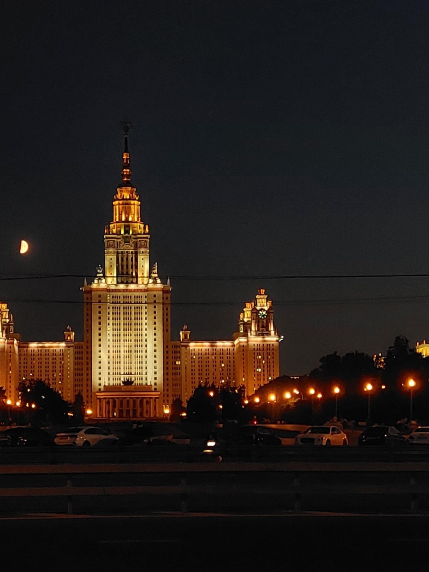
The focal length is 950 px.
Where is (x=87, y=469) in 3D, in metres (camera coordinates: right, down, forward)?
(-3.16, 4.57, 23.39)

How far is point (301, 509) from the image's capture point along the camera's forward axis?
2417cm

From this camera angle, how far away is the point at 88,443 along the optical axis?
2363 inches

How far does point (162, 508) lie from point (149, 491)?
293cm

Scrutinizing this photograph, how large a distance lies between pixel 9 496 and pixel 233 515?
6.05m

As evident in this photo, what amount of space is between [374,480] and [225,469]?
1129 centimetres

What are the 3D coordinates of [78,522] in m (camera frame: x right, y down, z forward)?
(-3.07, 5.33, 21.16)

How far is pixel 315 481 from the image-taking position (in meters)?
34.6

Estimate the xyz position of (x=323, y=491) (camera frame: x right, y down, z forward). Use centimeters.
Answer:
(259, 487, 2243)

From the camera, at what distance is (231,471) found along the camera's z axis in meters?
24.1

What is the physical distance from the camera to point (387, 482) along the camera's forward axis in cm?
3444

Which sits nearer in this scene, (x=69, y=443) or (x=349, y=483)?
(x=349, y=483)

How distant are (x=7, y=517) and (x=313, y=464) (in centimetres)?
784

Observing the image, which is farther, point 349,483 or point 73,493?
point 349,483

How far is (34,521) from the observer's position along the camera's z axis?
21.3 metres

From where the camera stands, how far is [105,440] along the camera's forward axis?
60.7m

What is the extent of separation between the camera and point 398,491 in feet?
75.4

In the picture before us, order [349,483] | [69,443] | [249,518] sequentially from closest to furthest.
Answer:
[249,518], [349,483], [69,443]

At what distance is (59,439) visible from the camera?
62236 mm

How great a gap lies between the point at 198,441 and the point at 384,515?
51.2 m

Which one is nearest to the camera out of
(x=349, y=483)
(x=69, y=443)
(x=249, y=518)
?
(x=249, y=518)

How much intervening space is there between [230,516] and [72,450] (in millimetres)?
25629
